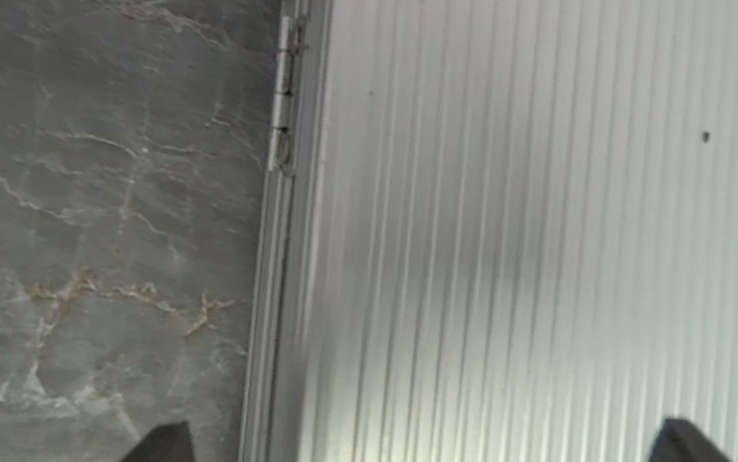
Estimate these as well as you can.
Query: Is the spot at (306, 160) out past 0.2 metres from the camera? (Y/N)
Result: N
Query: Estimate the extra distance from the camera to the spot at (187, 210) compared with the spot at (674, 98). Tell me briefly.
Result: The spot at (187, 210) is 0.032 metres farther back.
Query: Pick the nearer of the spot at (253, 3) and the spot at (437, 153). Tell me briefly.
Result: Should be the spot at (437, 153).
